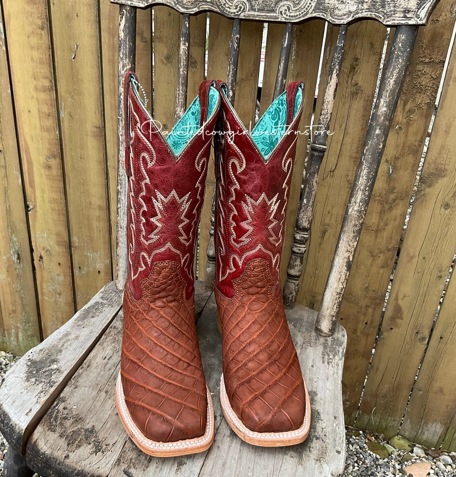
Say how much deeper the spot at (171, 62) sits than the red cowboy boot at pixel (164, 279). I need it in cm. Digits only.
14.9

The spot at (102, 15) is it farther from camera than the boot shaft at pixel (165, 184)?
yep

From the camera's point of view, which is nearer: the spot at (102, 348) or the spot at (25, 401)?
spot at (25, 401)

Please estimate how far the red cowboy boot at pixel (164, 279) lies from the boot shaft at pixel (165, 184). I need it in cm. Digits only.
10.0

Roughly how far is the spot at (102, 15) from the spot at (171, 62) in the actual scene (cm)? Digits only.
11.0

